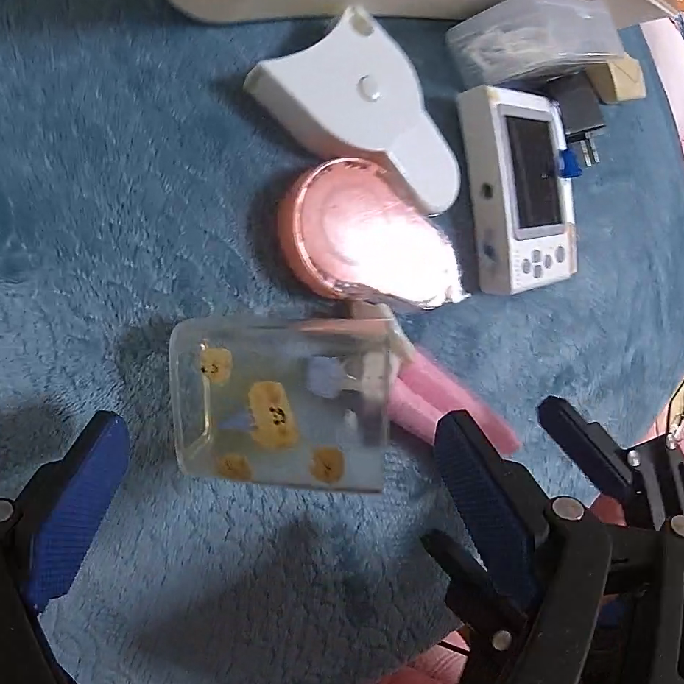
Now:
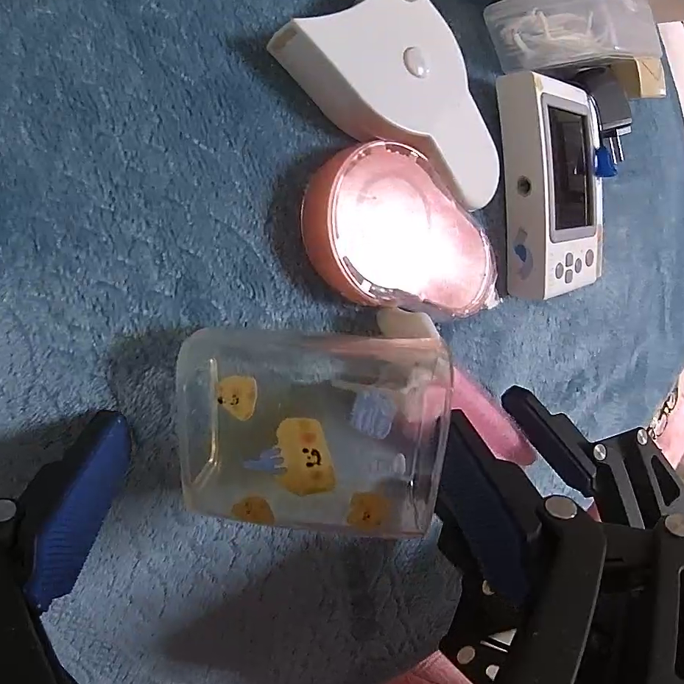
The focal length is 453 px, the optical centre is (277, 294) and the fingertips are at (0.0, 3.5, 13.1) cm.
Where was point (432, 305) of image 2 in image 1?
[395, 298]
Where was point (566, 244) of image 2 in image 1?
[532, 242]
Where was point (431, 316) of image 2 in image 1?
[391, 307]
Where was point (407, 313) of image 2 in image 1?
[370, 305]
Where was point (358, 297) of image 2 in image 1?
[326, 291]
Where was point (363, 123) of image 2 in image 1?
[325, 144]
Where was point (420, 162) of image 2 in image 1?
[379, 175]
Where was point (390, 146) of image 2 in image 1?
[349, 162]
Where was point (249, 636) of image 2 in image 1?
[244, 611]
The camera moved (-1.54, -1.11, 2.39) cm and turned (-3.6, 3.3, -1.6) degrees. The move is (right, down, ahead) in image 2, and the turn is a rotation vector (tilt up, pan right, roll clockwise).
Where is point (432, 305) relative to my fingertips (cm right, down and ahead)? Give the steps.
Same point in image 1: (395, 298)
Lens distortion: small
Without the rotation = (395, 298) rotated by (3.6, -3.3, 1.6) degrees = (368, 273)
Shift in x = 368 - 432 = -64 px
Pixels from centre = 368 - 277 = 91 px
Depth = (focal length * move right - pixels from centre * move ahead) / shift = (453 * (-1.54) - 91 * 2.39) / (-64) = (-697.62 - 217.49) / (-64) = -915.11 / (-64) = 14.3 cm
Right of the camera ~ 5.1 cm
Down from the camera ~ 0.4 cm
From the fingertips = (right, down, depth) - fingertips = (5.1, 0.4, 14.3) - (0.0, 3.5, 13.1) = (5.1, -3.1, 1.2) cm
Would closing now pinch that exact spot? no
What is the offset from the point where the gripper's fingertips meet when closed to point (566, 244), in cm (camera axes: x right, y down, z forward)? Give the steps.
Same point in image 1: (532, 242)
Lens distortion: too large to triangulate
Depth by eye ~ 15.9 cm
Right of the camera ~ 12.0 cm
Down from the camera ~ -2.1 cm
From the fingertips = (right, down, depth) - fingertips = (12.0, -2.1, 15.9) - (0.0, 3.5, 13.1) = (12.0, -5.6, 2.8) cm
Would closing now pinch that exact spot? no
